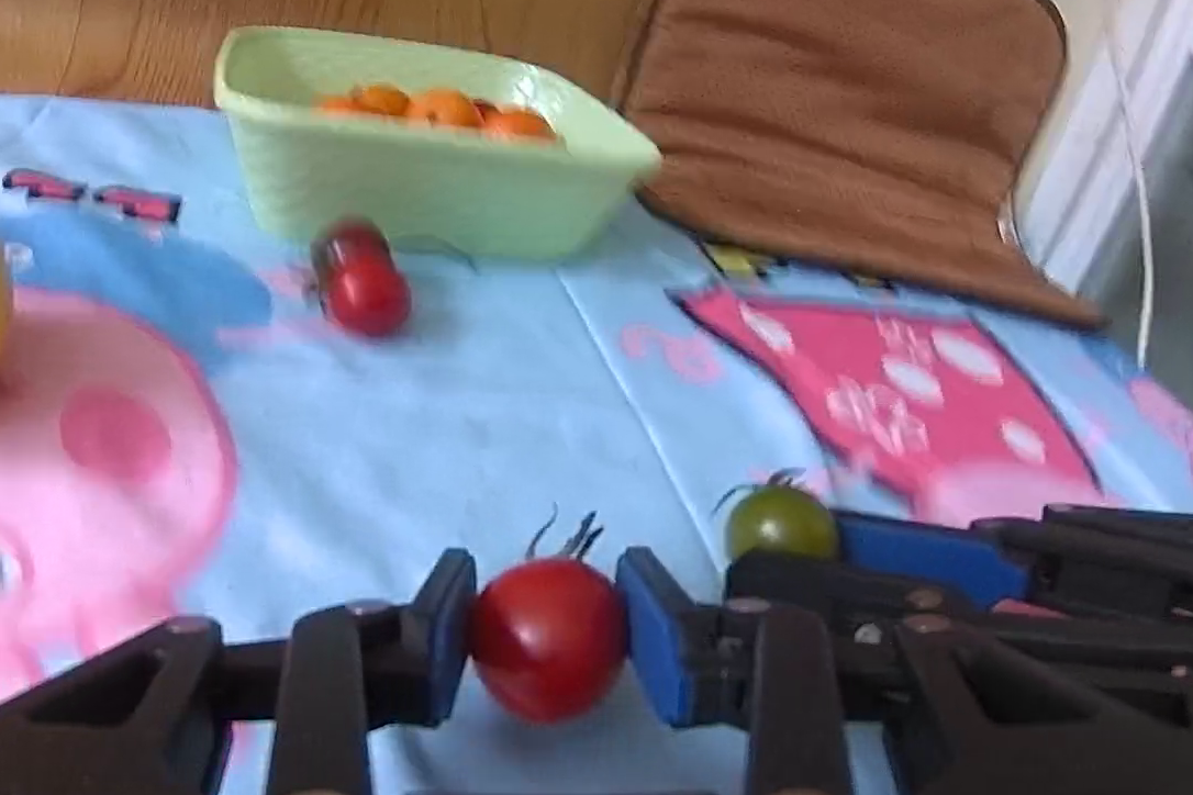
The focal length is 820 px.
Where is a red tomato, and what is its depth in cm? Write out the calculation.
Position in the image: (548, 654)
Endpoints: (479, 676), (620, 596)
Size in pixels = sqrt((620 - 479)^2 + (676 - 596)^2) = 162 px
Real size: about 2.8 cm
Distance = focal length * real size / size in pixels = 820 * 2.8 / 162 = 14.2 cm
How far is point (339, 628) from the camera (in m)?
0.10
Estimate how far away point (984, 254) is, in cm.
55.0
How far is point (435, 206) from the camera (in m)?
0.29
